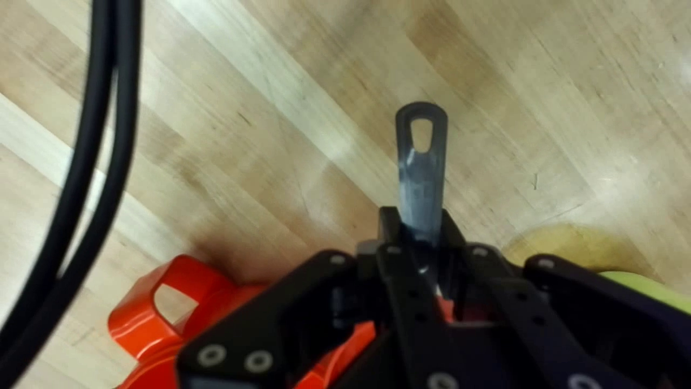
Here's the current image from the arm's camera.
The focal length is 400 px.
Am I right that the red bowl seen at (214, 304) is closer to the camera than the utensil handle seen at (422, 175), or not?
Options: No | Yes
No
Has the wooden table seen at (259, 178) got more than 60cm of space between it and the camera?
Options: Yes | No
No
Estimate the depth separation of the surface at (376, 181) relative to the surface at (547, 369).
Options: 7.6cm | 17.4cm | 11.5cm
17.4cm
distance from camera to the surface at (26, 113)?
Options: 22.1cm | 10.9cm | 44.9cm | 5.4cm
22.1cm
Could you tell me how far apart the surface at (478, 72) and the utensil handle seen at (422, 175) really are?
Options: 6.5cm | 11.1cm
11.1cm
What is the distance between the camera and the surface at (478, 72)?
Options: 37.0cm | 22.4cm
22.4cm
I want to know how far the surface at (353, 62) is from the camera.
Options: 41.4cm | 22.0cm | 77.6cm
22.0cm
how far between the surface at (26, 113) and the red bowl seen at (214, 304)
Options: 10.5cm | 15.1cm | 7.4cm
15.1cm
